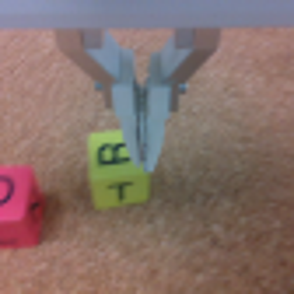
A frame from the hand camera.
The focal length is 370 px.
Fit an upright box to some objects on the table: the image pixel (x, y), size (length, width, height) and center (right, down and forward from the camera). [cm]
yellow-green letter cube: [113, 180]; [3.5, 3.5, 3.7]; [-2.0, 1.6, 23.2] cm

